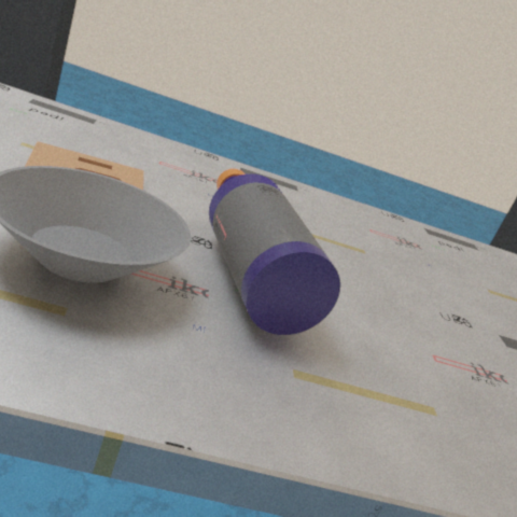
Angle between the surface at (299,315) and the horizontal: 90°
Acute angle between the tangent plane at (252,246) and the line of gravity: 29°
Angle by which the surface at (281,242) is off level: 29°
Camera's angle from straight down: 66°
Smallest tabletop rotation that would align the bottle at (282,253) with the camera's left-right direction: 74°
